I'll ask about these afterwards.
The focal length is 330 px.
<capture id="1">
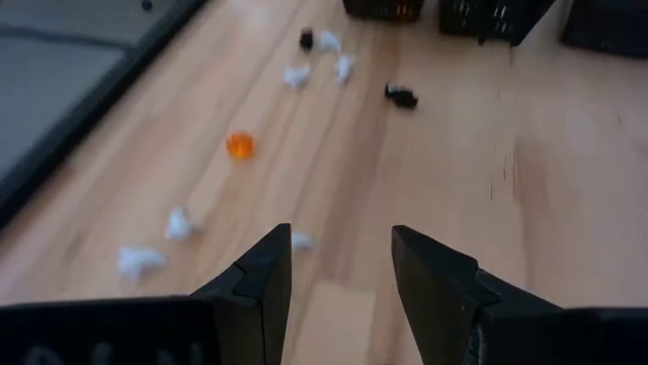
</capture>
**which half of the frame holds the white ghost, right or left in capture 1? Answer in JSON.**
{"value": "left"}

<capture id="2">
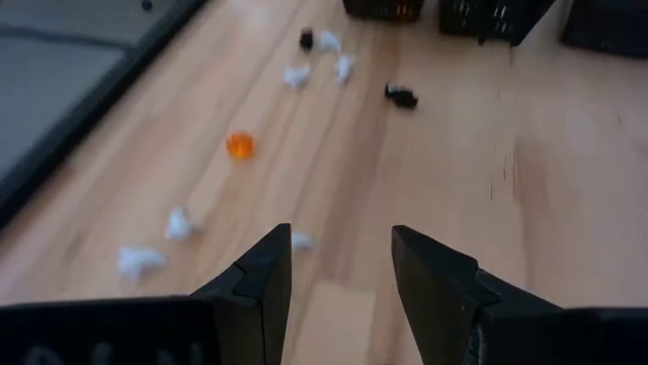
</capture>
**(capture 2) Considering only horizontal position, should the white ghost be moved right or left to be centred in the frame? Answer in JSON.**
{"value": "right"}

